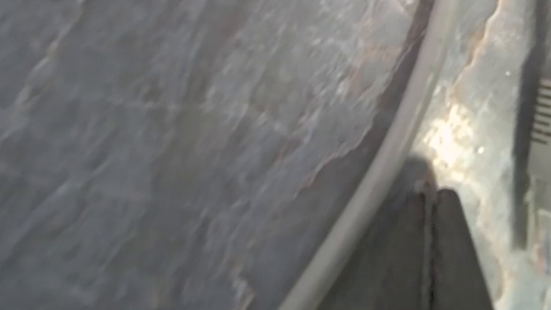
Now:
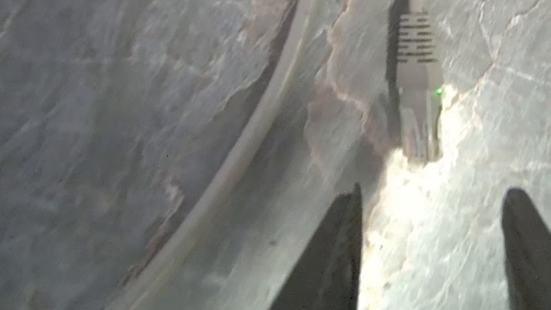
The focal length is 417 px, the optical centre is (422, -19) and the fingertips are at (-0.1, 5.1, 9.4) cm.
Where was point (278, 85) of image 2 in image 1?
[383, 157]
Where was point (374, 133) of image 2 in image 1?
[492, 227]
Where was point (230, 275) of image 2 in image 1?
out of view
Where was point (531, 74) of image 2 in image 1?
out of view
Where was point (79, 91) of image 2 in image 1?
[135, 144]
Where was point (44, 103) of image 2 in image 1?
[90, 157]
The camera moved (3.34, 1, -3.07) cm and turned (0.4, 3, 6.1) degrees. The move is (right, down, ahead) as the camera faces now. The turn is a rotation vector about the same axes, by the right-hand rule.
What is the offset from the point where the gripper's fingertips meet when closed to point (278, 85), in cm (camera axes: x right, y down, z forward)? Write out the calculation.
Match in image 1: (383, 157)
Lens distortion: small
Without the rotation = (383, 157) rotated by (-0.4, -3, -6.1) degrees = (380, 166)
Shift in x = 380 - 278 = 102 px
Pixels from centre = 380 - 422 = -42 px
Depth = (focal length × move right - pixels from centre × move ahead) / shift = (417 × 3.34 - (-42) × (-3.07)) / 102 = (1392.78 - 128.94) / 102 = 1263.84 / 102 = 12.4 cm
Right of the camera ≈ -4.3 cm
Down from the camera ≈ 2.9 cm
From the fingertips = (right, down, depth) - fingertips = (-4.3, 2.9, 12.4) - (-0.1, 5.1, 9.4) = (-4.2, -2.2, 3.0) cm
Between the fingers? no
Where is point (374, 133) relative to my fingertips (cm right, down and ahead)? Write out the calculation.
Match in image 1: (492, 227)
Lens distortion: small
Without the rotation = (492, 227) rotated by (-0.4, -3, -6.1) degrees = (496, 221)
Shift in x = 496 - 374 = 122 px
Pixels from centre = 496 - 422 = 74 px
Depth = (focal length × move right - pixels from centre × move ahead) / shift = (417 × 3.34 - 74 × (-3.07)) / 122 = (1392.78 - (-227.18)) / 122 = 1619.96 / 122 = 13.3 cm
Right of the camera ≈ -1.5 cm
Down from the camera ≈ 4.5 cm
From the fingertips = (right, down, depth) - fingertips = (-1.5, 4.5, 13.3) - (-0.1, 5.1, 9.4) = (-1.4, -0.6, 3.9) cm
Between the fingers? no
